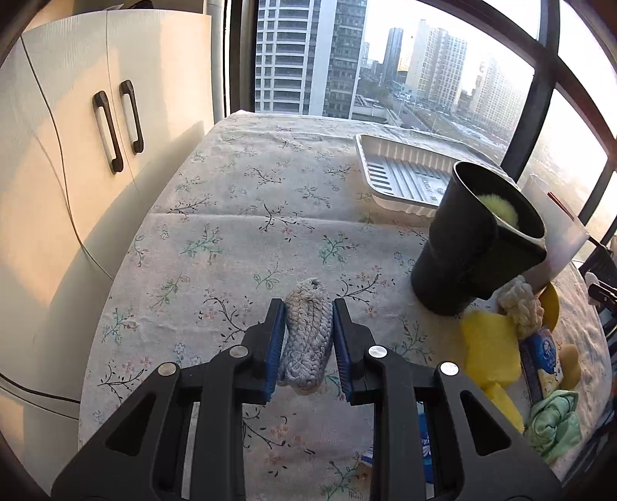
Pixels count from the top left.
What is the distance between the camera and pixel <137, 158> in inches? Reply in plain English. It's about 12.3 inches away.
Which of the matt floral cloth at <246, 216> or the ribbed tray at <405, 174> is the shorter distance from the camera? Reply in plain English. Pretty sure it's the matt floral cloth.
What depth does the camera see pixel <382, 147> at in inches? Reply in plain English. I'd say 15.0 inches.
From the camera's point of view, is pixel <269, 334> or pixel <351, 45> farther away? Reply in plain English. Probably pixel <351, 45>.
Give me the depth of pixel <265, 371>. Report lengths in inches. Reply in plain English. Roughly 2.8 inches.
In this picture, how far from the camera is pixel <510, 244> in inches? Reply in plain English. 3.8 inches, roughly.
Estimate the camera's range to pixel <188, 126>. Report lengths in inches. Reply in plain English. I'd say 18.4 inches.
